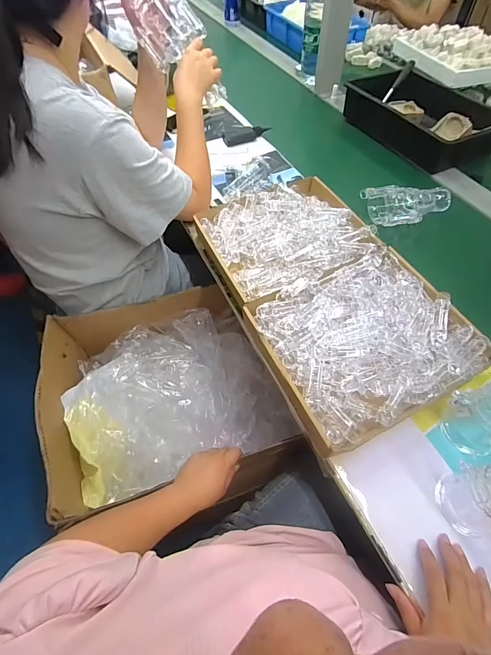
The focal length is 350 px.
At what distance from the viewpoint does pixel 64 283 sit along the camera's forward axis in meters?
0.76

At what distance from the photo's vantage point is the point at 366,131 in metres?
1.01

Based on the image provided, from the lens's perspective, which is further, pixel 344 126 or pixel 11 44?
pixel 344 126

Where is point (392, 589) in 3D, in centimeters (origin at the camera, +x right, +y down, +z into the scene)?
(18.7, 33.1, 43.3)

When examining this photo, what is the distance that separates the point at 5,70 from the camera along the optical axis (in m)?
0.51

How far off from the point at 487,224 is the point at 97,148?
853mm

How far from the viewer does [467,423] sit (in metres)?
0.50

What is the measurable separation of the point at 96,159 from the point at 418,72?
104.6cm

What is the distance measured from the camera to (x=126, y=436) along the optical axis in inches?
31.95

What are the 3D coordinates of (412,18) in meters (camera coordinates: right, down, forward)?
(0.787, -1.452, 1.568)

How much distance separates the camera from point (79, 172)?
577 mm

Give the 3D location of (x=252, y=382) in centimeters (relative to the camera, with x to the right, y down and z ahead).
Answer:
(1.9, 13.5, 84.5)

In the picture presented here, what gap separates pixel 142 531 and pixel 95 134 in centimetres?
58.3

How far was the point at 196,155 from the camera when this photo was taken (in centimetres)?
73.7

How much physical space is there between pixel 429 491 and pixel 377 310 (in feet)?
0.89

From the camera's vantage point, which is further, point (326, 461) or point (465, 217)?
point (465, 217)

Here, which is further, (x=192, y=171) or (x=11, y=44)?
(x=192, y=171)

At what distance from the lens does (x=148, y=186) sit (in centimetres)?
63.4

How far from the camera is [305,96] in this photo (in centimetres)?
120.8

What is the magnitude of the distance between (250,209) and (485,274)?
2.048 ft

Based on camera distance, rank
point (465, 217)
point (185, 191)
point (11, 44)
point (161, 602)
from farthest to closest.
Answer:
point (465, 217)
point (185, 191)
point (11, 44)
point (161, 602)

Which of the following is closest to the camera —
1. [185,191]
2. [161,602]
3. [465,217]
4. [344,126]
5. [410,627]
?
[161,602]

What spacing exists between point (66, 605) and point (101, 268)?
0.65m
